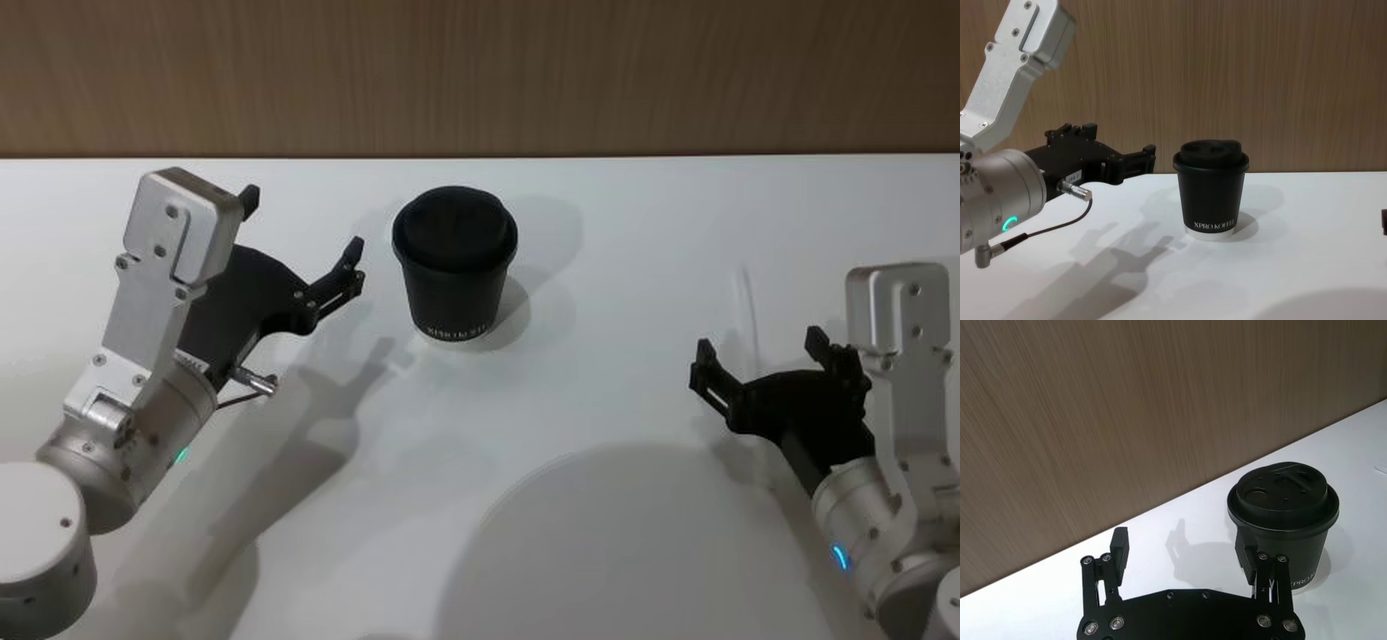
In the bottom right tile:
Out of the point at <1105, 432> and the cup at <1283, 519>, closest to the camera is the cup at <1283, 519>.
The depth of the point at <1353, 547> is 10.9 inches.
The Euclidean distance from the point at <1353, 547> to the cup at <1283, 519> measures 5.7 inches.
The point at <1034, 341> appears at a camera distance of 10.8 inches.
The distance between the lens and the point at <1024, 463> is 12.4 inches.
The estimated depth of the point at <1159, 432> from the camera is 15.0 inches.
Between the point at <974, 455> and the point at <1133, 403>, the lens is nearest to the point at <974, 455>.
